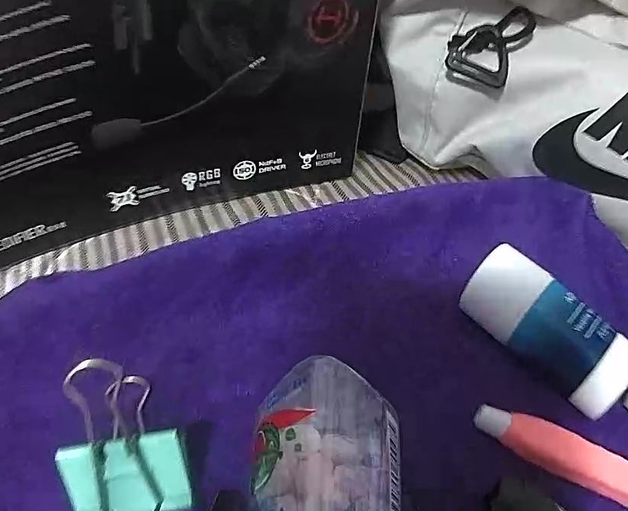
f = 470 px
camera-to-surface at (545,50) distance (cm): 22
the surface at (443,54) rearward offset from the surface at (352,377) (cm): 13
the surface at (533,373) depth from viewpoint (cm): 18
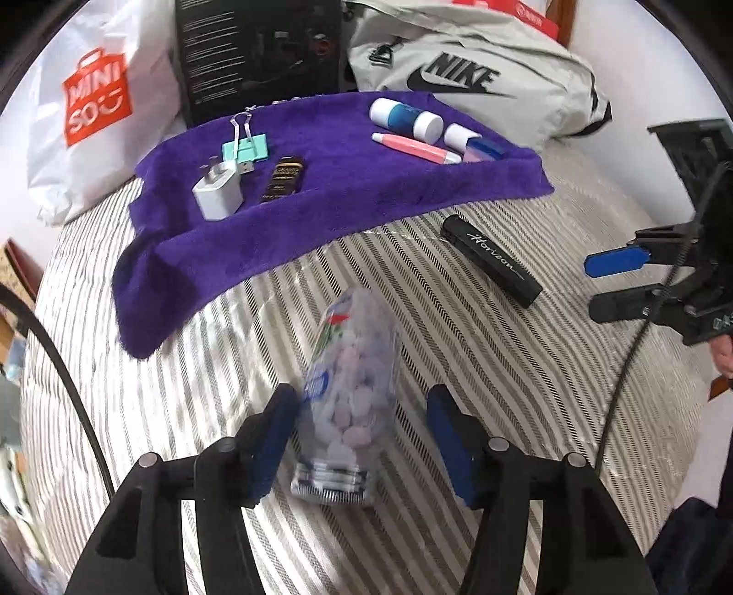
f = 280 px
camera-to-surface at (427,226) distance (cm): 19
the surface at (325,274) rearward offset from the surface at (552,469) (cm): 10
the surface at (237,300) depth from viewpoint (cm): 15
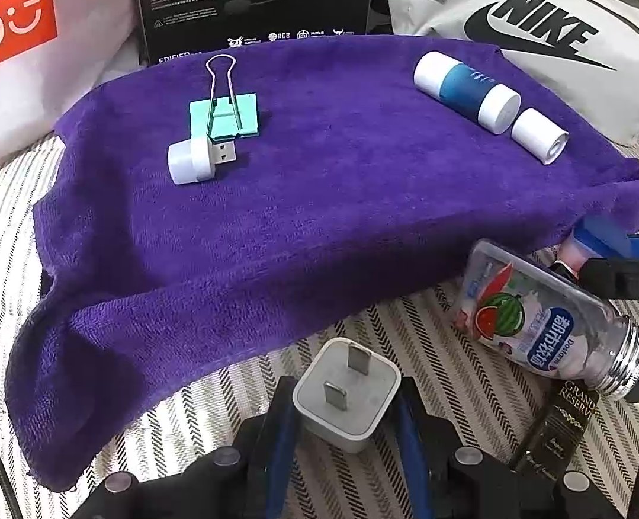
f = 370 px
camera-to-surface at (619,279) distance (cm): 12
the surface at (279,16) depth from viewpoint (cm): 28
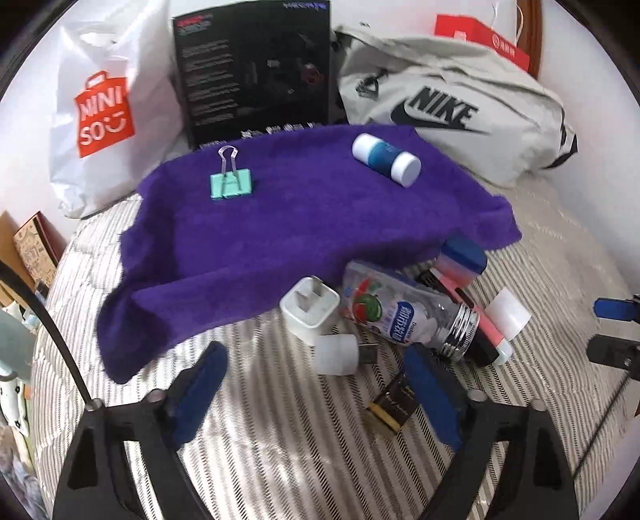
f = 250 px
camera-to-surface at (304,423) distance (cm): 12
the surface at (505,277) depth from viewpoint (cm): 17
